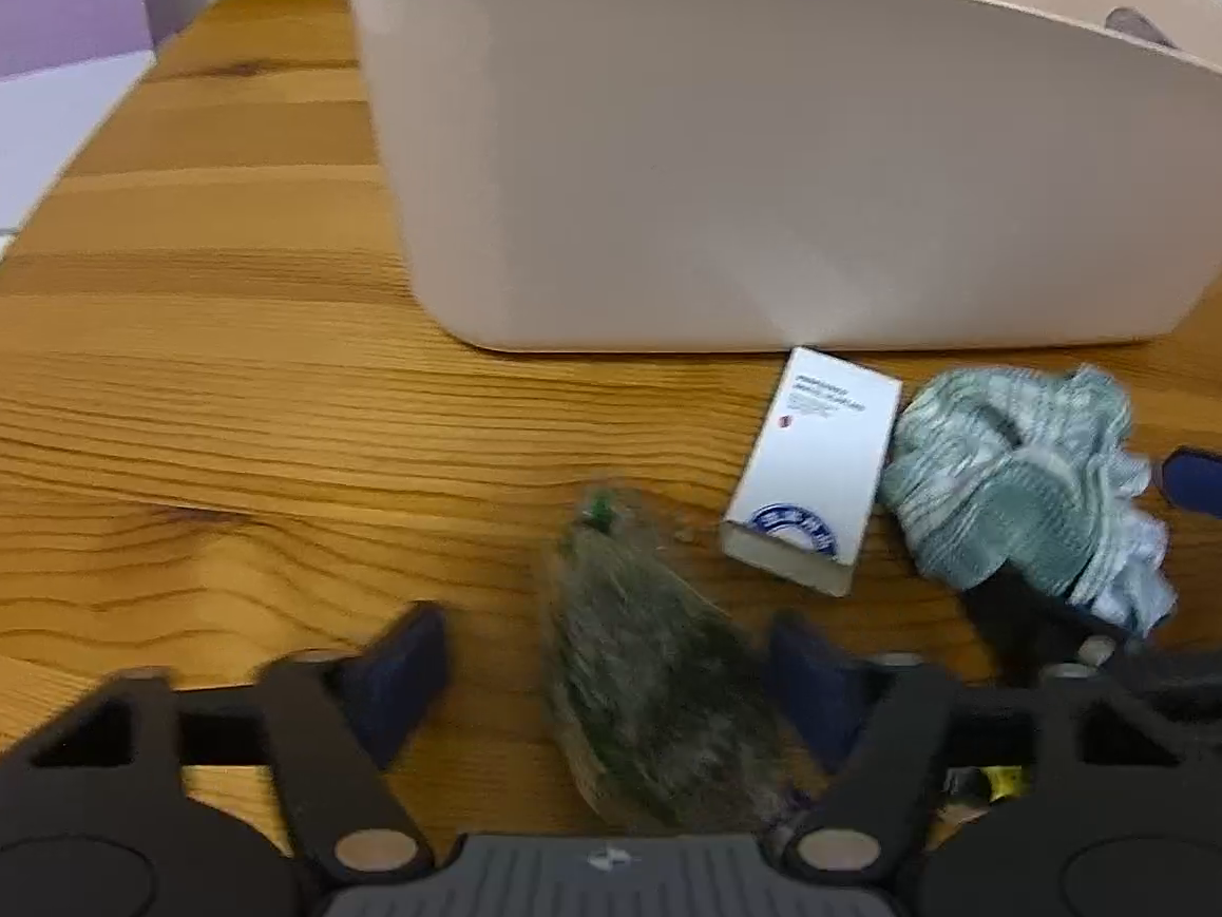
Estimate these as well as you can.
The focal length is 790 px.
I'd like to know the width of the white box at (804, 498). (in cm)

About 3.1 cm.

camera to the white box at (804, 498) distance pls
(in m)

About 0.177 m.

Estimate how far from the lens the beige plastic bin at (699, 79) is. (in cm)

About 13.5 cm.

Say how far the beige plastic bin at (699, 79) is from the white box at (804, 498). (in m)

About 0.095 m.

